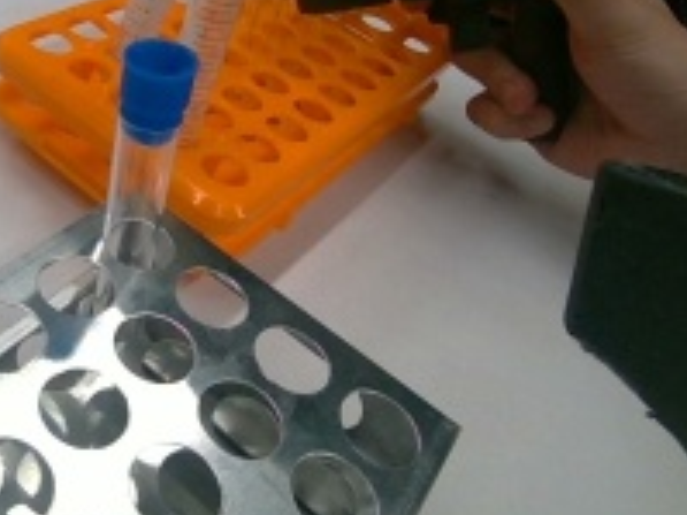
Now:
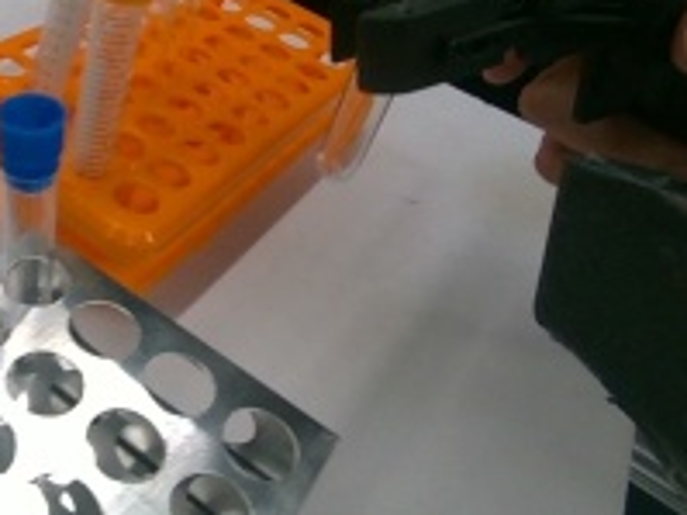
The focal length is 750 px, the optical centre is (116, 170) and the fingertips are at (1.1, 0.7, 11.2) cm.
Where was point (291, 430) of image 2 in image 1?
[411, 416]
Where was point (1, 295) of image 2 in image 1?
[104, 255]
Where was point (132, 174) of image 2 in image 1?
[220, 145]
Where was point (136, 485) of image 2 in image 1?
[253, 463]
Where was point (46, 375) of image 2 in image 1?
[154, 340]
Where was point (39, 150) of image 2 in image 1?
[167, 98]
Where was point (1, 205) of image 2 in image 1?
[114, 158]
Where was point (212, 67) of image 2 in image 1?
[296, 44]
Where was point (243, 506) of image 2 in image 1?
[366, 492]
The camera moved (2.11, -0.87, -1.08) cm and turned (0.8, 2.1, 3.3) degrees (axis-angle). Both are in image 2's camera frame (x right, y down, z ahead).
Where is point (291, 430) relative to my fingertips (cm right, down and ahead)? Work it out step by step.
In image 1: (411, 416)
Lens distortion: small
Corrected for the turn = (411, 416) rotated by (-0.8, -2.1, -3.3) degrees = (395, 408)
Parallax in x = 395 − 291 = 104 px
Pixels from centre = 395 − 116 = 279 px
Depth = (focal length × move right − pixels from centre × move ahead) / parallax = (750 × 2.11 − 279 × (-1.08)) / 104 = (1582.5 − (-301.32)) / 104 = 1883.82 / 104 = 18.1 cm
Right of the camera = (x − centre x) × depth / focal length = (291 − 116) × 18.1 / 750 = 4.2 cm
Down from the camera = (y − centre y) × depth / focal length = (430 − 170) × 18.1 / 750 = 6.3 cm
Offset = (right, down, depth) − fingertips = (4.2, 6.3, 18.1) − (1.1, 0.7, 11.2) = (3.1, 5.6, 6.9) cm
Would closing now pinch that exact spot? no
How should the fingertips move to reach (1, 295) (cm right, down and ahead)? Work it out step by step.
In image 1: (104, 255)
Lens distortion: small
Corrected for the turn = (104, 255) rotated by (-0.8, -2.1, -3.3) degrees = (82, 267)
Parallax in x = 82 − 1 = 81 px
Pixels from centre = 82 − 116 = -34 px
Depth = (focal length × move right − pixels from centre × move ahead) / parallax = (750 × 2.11 − (-34) × (-1.08)) / 81 = (1582.5 − 36.72) / 81 = 1545.78 / 81 = 19.1 cm
Right of the camera = (x − centre x) × depth / focal length = (1 − 116) × 19.1 / 750 = -2.9 cm
Down from the camera = (y − centre y) × depth / focal length = (295 − 170) × 19.1 / 750 = 3.2 cm
Offset = (right, down, depth) − fingertips = (-2.9, 3.2, 19.1) − (1.1, 0.7, 11.2) = (-4.0, 2.5, 7.9) cm
Would closing now pinch that exact spot? no
